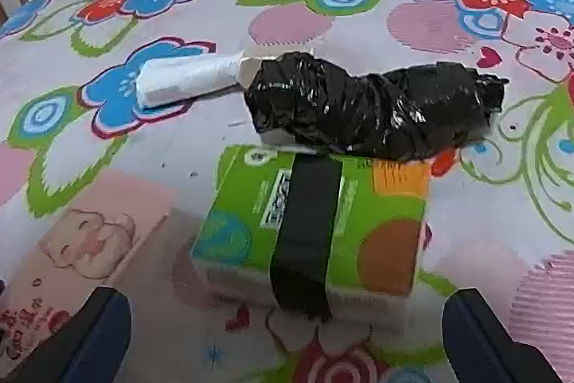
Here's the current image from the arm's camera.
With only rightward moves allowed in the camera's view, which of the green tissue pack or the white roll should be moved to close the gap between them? the white roll
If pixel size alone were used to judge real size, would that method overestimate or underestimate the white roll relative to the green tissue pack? underestimate
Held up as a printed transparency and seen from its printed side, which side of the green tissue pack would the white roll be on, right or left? left
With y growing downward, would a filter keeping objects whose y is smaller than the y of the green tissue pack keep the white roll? yes
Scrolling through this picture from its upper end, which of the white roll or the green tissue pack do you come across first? the white roll
